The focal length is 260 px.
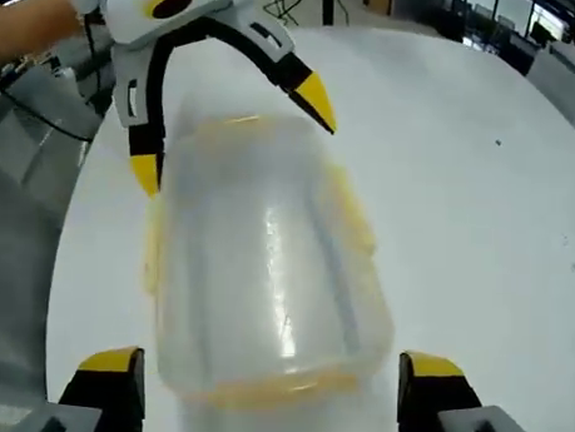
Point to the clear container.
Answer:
(262,278)

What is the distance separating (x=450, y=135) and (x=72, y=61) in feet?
5.40

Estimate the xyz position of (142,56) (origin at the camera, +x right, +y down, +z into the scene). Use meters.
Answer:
(-0.094, -0.111, 0.136)

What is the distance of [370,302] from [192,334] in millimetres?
133

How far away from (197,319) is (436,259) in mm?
200

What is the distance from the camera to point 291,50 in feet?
0.53

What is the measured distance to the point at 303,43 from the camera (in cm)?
47.3

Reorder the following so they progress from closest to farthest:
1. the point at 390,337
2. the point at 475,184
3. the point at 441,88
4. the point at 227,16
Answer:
the point at 227,16
the point at 390,337
the point at 475,184
the point at 441,88

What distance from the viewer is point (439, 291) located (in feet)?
0.60

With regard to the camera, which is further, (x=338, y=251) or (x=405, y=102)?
(x=405, y=102)

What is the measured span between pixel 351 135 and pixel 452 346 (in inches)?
9.21

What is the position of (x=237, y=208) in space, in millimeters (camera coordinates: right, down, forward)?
(-44, -7, 230)

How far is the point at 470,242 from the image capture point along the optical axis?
0.21 metres

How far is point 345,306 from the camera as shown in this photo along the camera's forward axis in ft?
0.60

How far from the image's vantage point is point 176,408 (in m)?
0.14

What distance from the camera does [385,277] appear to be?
0.19 m

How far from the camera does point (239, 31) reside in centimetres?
14.6

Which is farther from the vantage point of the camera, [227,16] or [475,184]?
[475,184]
